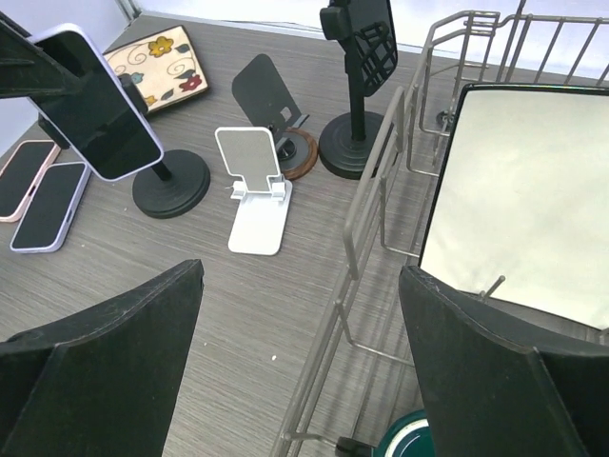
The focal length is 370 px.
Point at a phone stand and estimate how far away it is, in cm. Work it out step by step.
Position in the image: (261, 92)
Opposite edges: (246, 67), (311, 169)
Apparent size = sqrt((311 - 246)^2 + (169 - 67)^2) = 121 px
Physical size ≈ 15.4 cm
Distance from the camera = focal length * physical size / apparent size = 370 * 15.4 / 121 = 47.1 cm
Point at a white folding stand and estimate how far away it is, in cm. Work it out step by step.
Position in the image: (263, 190)
Opposite edges: (249, 128), (265, 254)
Apparent size = sqrt((265 - 249)^2 + (254 - 128)^2) = 127 px
Physical size ≈ 14.9 cm
Distance from the camera = focal length * physical size / apparent size = 370 * 14.9 / 127 = 43.4 cm
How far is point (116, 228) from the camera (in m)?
0.508
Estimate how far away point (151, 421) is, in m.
0.103
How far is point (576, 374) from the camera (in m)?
0.051
